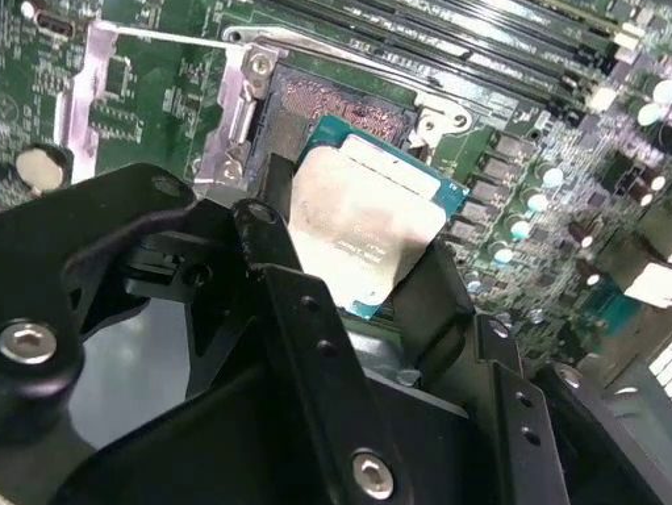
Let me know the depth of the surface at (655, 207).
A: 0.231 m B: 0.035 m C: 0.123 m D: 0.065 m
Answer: A
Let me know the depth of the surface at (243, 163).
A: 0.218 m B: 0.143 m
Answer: A
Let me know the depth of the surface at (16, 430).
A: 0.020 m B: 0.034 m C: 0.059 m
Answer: C
